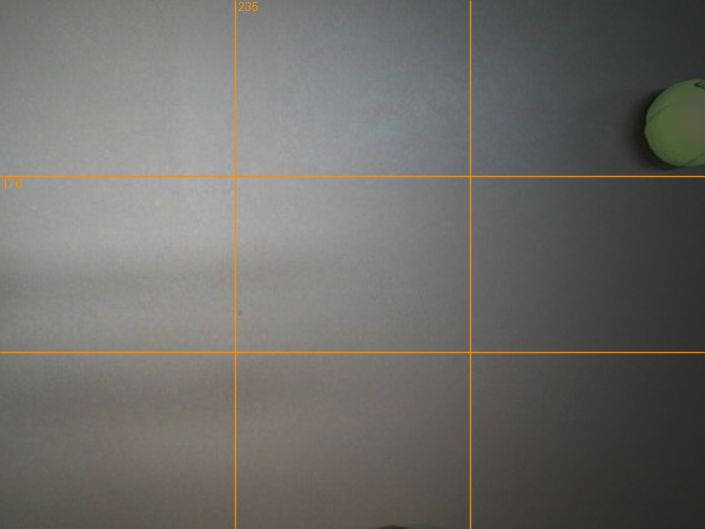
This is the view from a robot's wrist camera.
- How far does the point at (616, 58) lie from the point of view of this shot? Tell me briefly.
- The depth is 582 millimetres.
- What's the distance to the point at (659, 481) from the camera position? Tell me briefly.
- About 641 millimetres from the camera.
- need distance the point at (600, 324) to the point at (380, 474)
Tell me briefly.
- My estimate is 241 millimetres.
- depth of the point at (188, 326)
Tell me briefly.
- It's 610 millimetres away.
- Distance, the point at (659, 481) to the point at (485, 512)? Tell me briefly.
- 164 millimetres
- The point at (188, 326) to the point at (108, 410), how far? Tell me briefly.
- About 112 millimetres apart.
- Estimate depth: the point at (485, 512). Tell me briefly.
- Approximately 643 millimetres.
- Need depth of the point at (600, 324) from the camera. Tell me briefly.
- Looks like 616 millimetres.
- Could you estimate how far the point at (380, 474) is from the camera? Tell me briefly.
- It's roughly 635 millimetres from the lens.
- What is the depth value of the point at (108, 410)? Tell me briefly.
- That's 620 millimetres.
